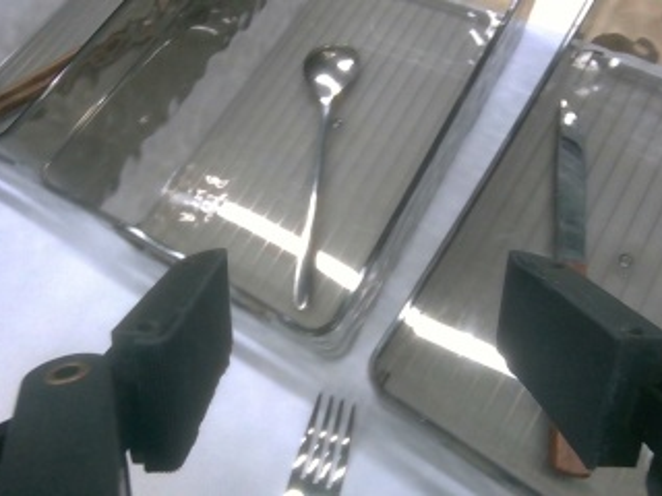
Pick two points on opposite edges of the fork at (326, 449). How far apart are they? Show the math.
Actual size ≈ 2.3 cm
Edges: (302, 444), (348, 455)
Size in pixels = sqrt((348 - 302)^2 + (455 - 444)^2) = 47 px
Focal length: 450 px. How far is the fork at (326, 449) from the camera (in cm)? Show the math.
Distance from the camera = focal length * actual size / size in pixels = 450 * 2.3 / 47 = 22.0 cm
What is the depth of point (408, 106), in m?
0.285
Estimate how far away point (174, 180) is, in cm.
28.3
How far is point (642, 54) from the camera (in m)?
0.275
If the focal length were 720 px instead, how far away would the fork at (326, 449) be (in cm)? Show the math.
Distance from the camera = focal length * actual size / size in pixels = 720 * 2.3 / 47 = 35.2 cm
